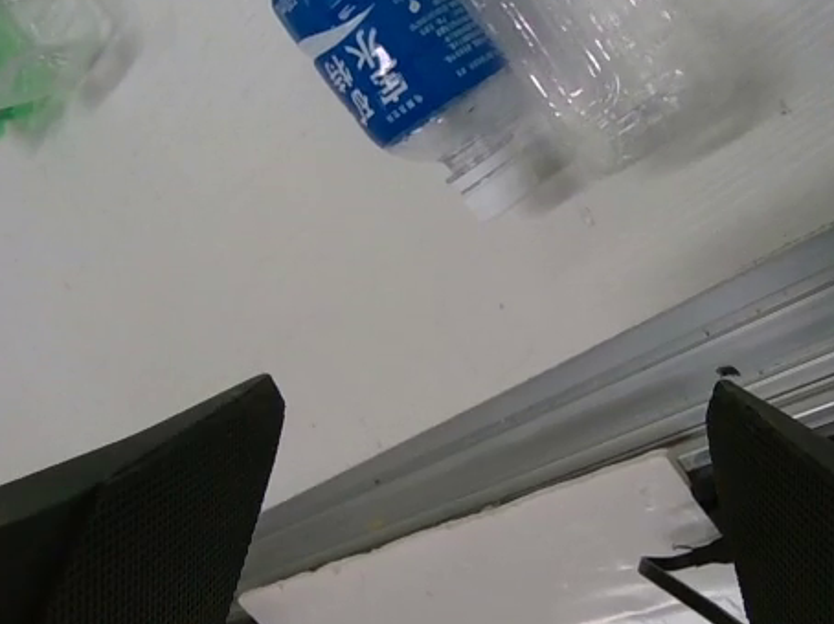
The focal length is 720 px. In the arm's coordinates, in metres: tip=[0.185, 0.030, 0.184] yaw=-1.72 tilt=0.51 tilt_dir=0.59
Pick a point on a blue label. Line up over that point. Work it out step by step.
Blue label: pixel (364, 0)
Spot straight below the gripper: (661, 150)
Offset right in the picture ≈ -0.095 m
Offset up in the picture ≈ 0.059 m
Picture right, in the arm's axes = (cos(yaw), sin(yaw)) = (cos(-1.72), sin(-1.72)) = (-0.149, -0.989)
Picture up, in the arm's axes = (-sin(yaw), cos(yaw)) = (0.989, -0.149)
Move = offset right × picture right + offset up × picture up = -0.095 × (-0.149, -0.989) + 0.059 × (0.989, -0.149) = (0.073, 0.085) m
Target = tip + move = (0.185, 0.030) + (0.073, 0.085) = (0.258, 0.115) m
Distance to move = √(0.073² + 0.085²) = 0.112 m
Already lined up (within 0.02 m)? 0.112 ≥ 0.02, so no
